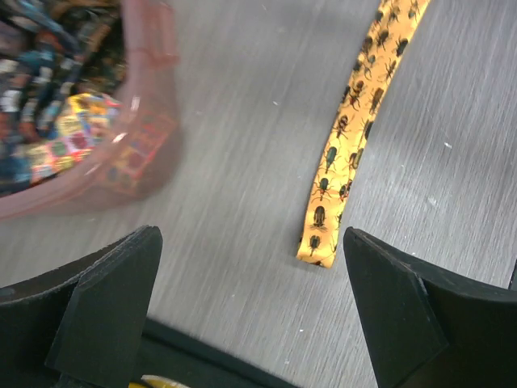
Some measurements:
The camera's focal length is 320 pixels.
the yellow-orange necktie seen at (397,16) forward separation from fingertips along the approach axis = 12 in
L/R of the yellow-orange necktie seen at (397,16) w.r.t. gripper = right
